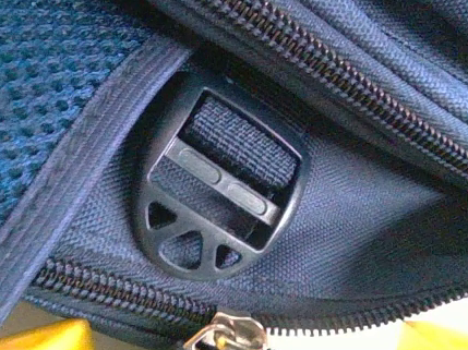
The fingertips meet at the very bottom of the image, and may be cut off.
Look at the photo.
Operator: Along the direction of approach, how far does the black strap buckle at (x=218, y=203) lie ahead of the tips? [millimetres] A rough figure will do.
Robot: ~9 mm
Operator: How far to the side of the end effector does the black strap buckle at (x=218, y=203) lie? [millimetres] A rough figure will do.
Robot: 5 mm to the left
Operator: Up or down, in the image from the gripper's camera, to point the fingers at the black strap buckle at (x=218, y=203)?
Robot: up
